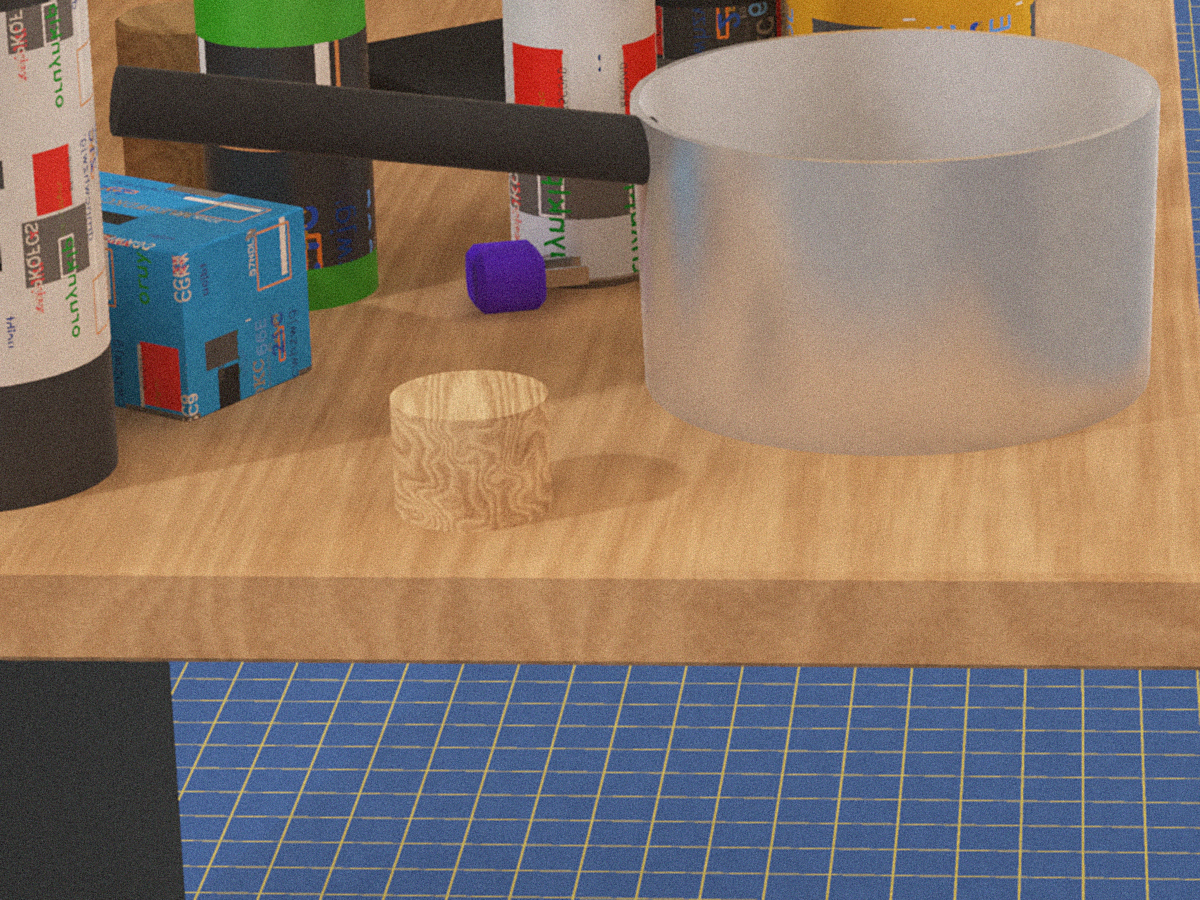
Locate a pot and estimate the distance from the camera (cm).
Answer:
[812,247], 139.3 cm

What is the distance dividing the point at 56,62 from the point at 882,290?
0.854 feet

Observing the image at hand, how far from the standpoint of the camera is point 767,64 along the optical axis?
5.015ft

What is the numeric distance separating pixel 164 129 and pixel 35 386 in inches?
3.50

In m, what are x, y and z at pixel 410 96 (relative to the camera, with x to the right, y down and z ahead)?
(-0.059, -0.110, 1.418)

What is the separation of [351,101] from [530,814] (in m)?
2.086

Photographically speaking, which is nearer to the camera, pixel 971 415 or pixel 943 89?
pixel 971 415

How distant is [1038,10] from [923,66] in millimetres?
429

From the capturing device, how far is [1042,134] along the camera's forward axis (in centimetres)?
152.5

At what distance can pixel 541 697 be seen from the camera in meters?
3.680

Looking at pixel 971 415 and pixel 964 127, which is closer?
pixel 971 415

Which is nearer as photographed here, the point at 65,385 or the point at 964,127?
the point at 65,385

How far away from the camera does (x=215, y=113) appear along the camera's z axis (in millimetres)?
1396

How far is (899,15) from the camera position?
1559 mm

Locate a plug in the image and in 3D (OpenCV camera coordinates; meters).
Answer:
[517,275], at (-0.028, -0.060, 1.555)

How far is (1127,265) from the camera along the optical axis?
1.430 meters

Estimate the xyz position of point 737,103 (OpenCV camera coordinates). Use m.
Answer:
(0.046, -0.116, 1.526)

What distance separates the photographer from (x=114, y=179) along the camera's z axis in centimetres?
152.9

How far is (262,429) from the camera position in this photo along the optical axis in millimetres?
1455
